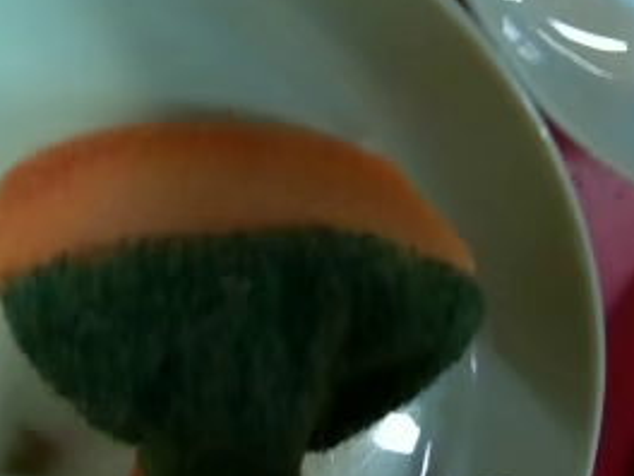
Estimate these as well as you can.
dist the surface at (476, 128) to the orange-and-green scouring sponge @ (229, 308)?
Around 0.047 metres
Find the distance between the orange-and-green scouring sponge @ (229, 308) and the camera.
Around 0.074 metres
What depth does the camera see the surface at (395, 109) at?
Around 0.106 metres
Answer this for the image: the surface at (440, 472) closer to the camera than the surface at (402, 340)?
No
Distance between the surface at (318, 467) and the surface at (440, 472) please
Around 0.024 metres
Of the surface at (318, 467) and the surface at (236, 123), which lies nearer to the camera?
The surface at (236, 123)
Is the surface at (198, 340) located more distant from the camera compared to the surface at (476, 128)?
No
